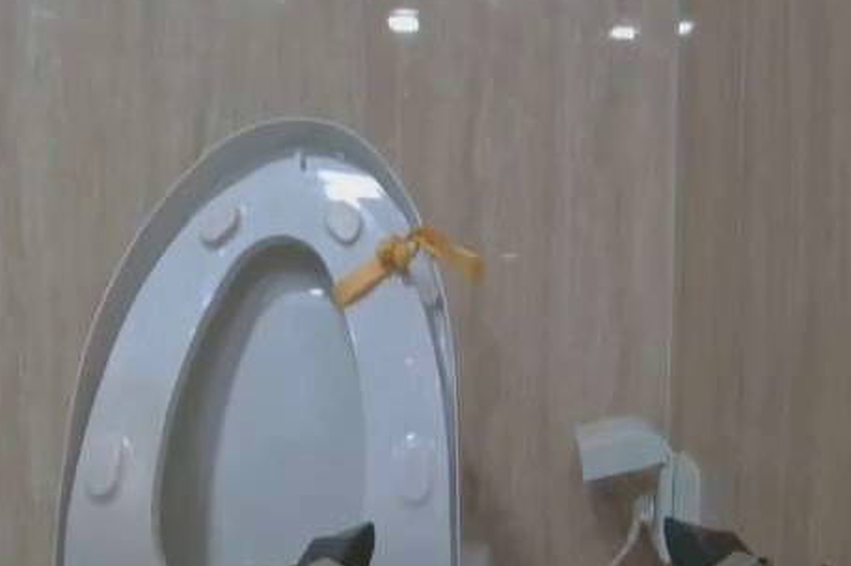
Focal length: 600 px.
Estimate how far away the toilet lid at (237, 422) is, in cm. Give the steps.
Physical span ≈ 38.3 cm
Edges: (71, 422), (453, 422)
Apparent span = 453 - 71 = 382 px
Distance from the camera = focal length · physical span / apparent span = 600 · 38.3 / 382 = 60.2 cm
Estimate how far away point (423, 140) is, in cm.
90.9
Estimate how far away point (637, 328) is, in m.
0.917
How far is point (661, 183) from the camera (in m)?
0.910
